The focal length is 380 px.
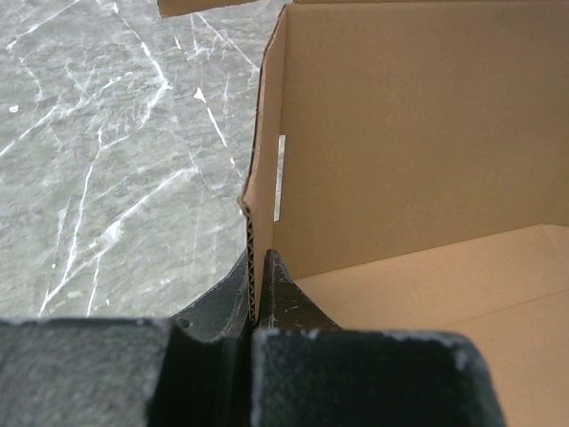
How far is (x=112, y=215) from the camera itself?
29.5 cm

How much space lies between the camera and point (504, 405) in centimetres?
24.7

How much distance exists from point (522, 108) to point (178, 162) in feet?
0.879

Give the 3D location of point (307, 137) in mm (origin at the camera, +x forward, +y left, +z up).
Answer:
(194, -12, 39)

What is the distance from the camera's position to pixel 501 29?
0.188 metres

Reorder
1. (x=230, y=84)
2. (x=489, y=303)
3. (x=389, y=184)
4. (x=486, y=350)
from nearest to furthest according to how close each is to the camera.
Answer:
1. (x=389, y=184)
2. (x=486, y=350)
3. (x=489, y=303)
4. (x=230, y=84)

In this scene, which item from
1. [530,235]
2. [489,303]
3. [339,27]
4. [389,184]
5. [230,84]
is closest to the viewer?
[339,27]

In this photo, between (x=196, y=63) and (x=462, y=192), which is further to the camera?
(x=196, y=63)

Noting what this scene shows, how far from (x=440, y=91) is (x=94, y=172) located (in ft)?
0.904

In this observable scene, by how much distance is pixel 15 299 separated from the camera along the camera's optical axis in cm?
24.4

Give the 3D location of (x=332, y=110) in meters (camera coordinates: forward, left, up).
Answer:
(0.188, -0.024, 0.052)

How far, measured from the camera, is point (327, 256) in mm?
269

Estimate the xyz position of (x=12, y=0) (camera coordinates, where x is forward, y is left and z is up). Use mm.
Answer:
(470, 347, 272)

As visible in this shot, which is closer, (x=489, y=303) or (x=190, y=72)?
(x=489, y=303)

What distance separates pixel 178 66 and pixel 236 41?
3.80 inches

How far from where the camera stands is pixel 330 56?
0.552 feet

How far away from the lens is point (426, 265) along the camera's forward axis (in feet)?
0.990

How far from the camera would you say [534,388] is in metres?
0.258

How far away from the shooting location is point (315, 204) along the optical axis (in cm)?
23.0

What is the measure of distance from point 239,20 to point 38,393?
571mm

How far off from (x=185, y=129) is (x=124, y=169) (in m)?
0.075

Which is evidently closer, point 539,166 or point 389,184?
point 389,184

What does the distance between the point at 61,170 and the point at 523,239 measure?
1.336ft
